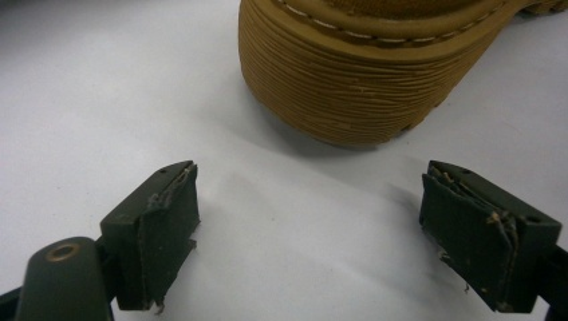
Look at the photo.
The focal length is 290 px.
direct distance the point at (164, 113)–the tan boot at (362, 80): 8.8 centimetres
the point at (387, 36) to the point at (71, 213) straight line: 12.0 centimetres
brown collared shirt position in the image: brown collared shirt not found
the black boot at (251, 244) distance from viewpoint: not in the image
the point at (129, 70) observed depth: 14.0 centimetres
